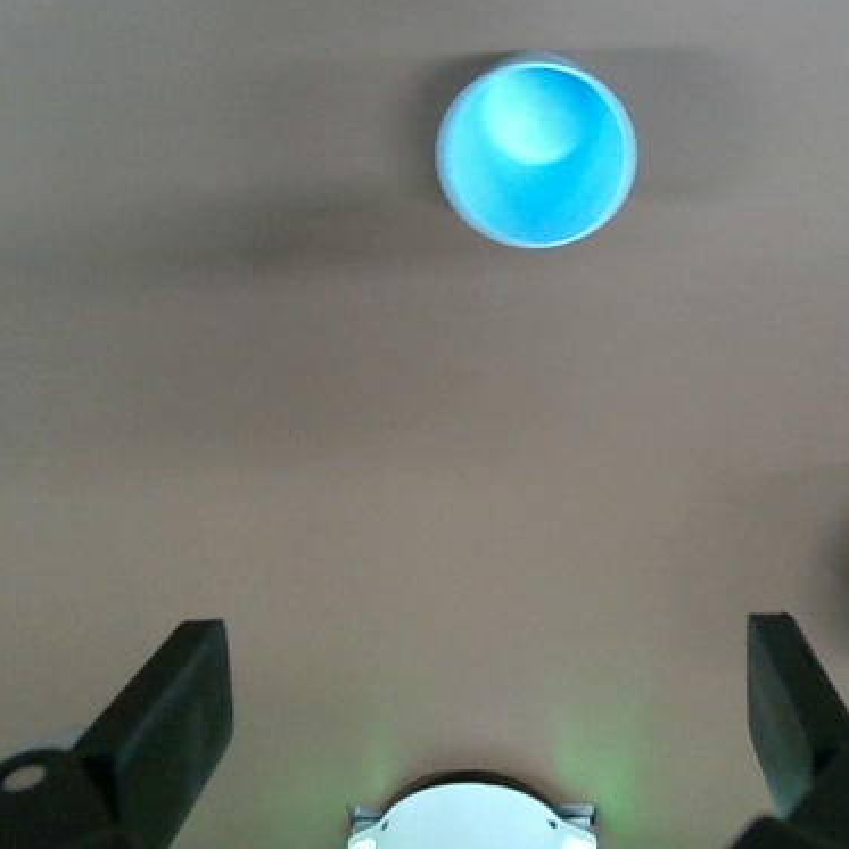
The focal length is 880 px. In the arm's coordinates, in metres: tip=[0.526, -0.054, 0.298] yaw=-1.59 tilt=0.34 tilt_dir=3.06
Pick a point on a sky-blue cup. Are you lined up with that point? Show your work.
Sky-blue cup: pixel (536, 142)
Where the gripper would land: (532, 168)
Offset right in the image ≈ 0.002 m
Offset up in the image ≈ 0.010 m
Image right, in the arm's axes = (cos(yaw), sin(yaw)) = (cos(-1.59), sin(-1.59)) = (-0.019, -1.000)
Image up, in the arm's axes = (-sin(yaw), cos(yaw)) = (1.000, -0.019)
Move = offset right * image right + offset up * image up = 0.002 * (-0.019, -1.000) + 0.010 * (1.000, -0.019) = (0.010, -0.002) m
New position = tip + move = (0.526, -0.054) + (0.010, -0.002) = (0.536, -0.056) m
Distance to move = sqrt(0.010^2 + (-0.002)^2) = 0.010 m
Lined up (within 0.02 m)? 0.010 < 0.02, so yes
